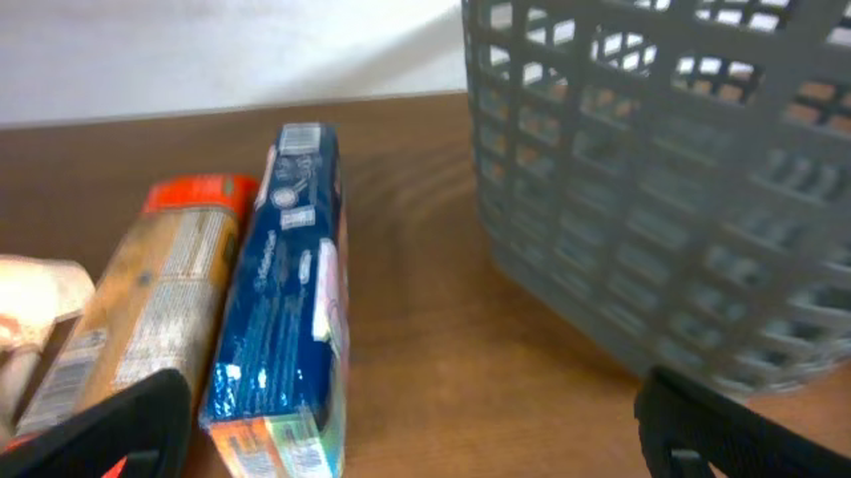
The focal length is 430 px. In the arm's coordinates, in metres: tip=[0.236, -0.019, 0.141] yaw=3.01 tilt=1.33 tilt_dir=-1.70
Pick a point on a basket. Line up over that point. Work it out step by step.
Basket: at (660, 108)
Spot straight below the gripper: below the picture
Gap right in the picture ≈ 0.087 m
Gap up in the picture ≈ 0.100 m
Picture right, in the arm's axes = (cos(yaw), sin(yaw)) = (cos(3.01), sin(3.01)) = (-0.991, 0.131)
Picture up, in the arm's axes = (-sin(yaw), cos(yaw)) = (-0.131, -0.991)
Move = gap right × picture right + gap up × picture up = 0.087 × (-0.991, 0.131) + 0.100 × (-0.131, -0.991) = (-0.099, -0.088) m
Target = tip + move = (0.236, -0.019) + (-0.099, -0.088) = (0.137, -0.107) m
Length of the move = √((-0.099)² + (-0.088)²) = 0.132 m
Lined up already (within 0.02 m)? 0.132 ≥ 0.02, so no
